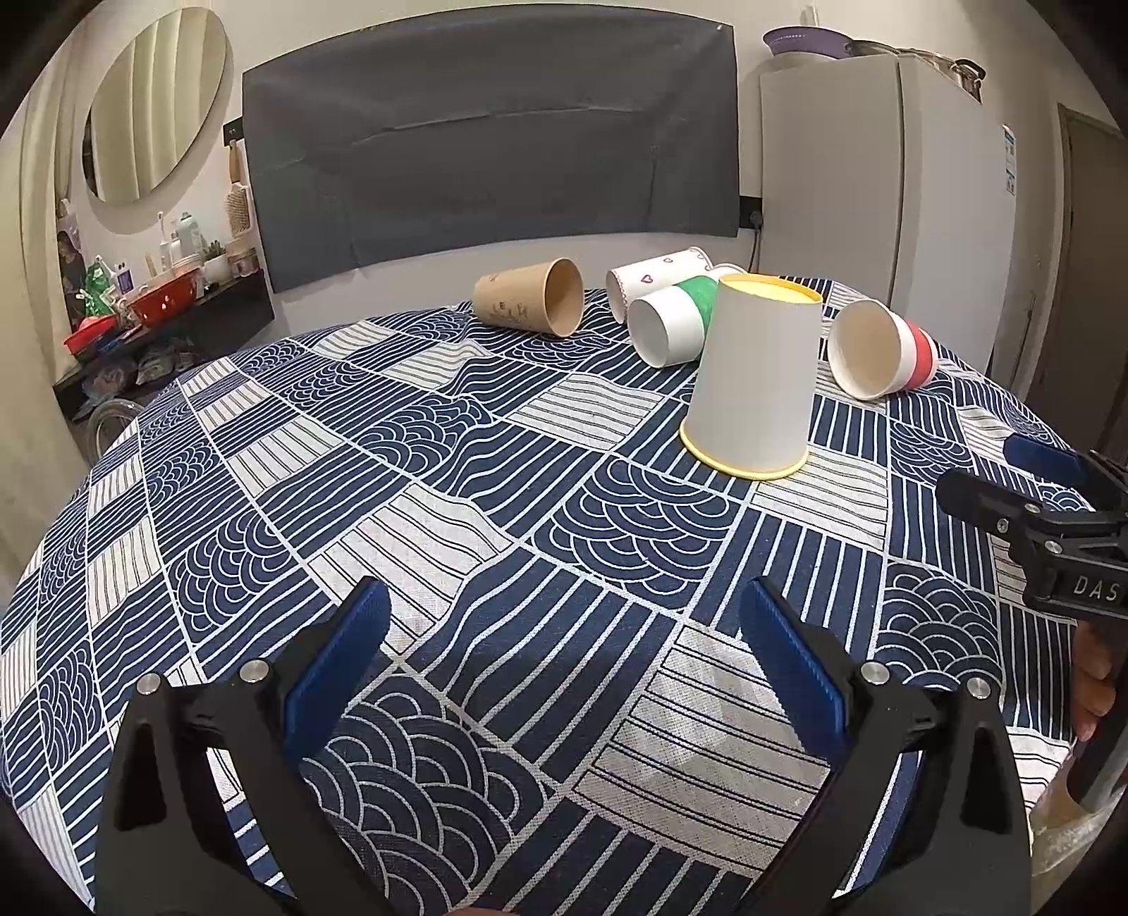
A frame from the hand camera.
If the picture were gradually cropped from its right side, which of the green-banded cup at <674, 325> or the red-banded cup at <882, 349> would survive longer?
Answer: The green-banded cup.
Which way should the red-banded cup at <882, 349> slide to reach the nearer side edge of the photo, right or left?
Answer: Right.
